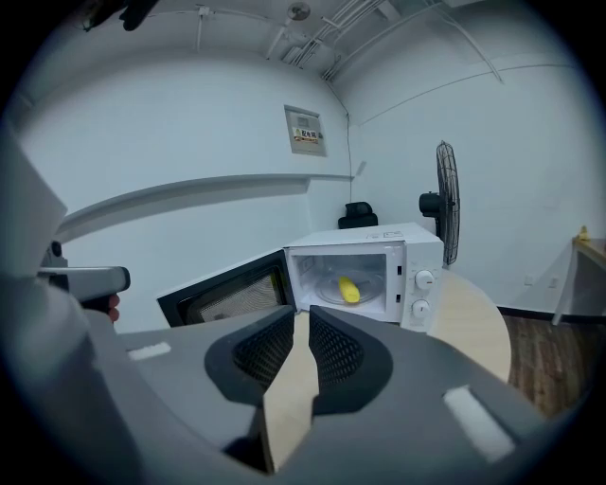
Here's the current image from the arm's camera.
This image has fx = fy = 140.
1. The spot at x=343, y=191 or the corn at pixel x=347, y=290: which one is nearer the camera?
corn at pixel x=347, y=290
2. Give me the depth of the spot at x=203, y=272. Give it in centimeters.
97.0
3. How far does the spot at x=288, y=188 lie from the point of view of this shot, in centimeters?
133.5
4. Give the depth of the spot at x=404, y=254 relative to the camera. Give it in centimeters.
27.2
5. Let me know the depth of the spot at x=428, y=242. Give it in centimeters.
23.2
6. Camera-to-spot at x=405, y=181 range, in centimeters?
121.0
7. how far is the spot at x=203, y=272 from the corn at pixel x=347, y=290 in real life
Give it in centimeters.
108.3
